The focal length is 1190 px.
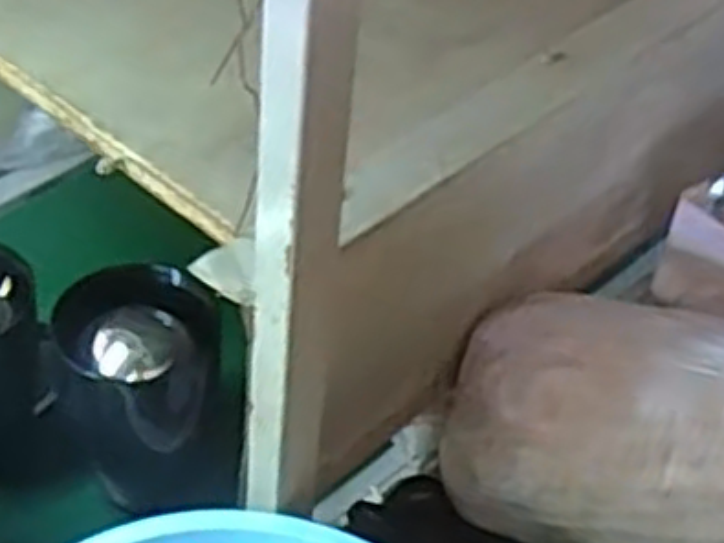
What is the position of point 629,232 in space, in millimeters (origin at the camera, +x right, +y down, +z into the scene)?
(251, -37, 1197)

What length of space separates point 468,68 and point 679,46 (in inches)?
7.14

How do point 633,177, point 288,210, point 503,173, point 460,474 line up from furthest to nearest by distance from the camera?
point 633,177 → point 460,474 → point 503,173 → point 288,210

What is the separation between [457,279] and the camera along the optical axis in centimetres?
91.9

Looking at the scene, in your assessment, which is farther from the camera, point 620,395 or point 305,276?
point 620,395

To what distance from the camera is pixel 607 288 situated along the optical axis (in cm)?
124.2

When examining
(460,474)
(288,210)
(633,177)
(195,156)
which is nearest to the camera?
(288,210)

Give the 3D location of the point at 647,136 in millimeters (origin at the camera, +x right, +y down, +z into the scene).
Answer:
(242, -115, 1083)

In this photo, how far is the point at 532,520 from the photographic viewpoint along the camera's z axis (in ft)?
3.116

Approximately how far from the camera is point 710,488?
0.914 meters

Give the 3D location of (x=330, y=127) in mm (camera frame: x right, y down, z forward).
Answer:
(-17, -75, 626)

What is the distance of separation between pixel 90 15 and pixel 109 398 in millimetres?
300

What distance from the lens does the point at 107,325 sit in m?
0.904

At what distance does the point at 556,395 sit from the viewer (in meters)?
0.932

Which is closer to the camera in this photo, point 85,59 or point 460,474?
point 85,59

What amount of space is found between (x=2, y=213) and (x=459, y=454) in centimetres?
60.3

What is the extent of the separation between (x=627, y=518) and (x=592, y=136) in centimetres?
29.4

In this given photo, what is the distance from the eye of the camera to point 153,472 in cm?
95.1

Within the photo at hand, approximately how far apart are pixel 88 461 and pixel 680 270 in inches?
23.04

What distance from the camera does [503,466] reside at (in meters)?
0.930

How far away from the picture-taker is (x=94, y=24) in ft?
2.942

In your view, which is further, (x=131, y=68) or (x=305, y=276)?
(x=131, y=68)

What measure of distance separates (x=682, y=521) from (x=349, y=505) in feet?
0.829
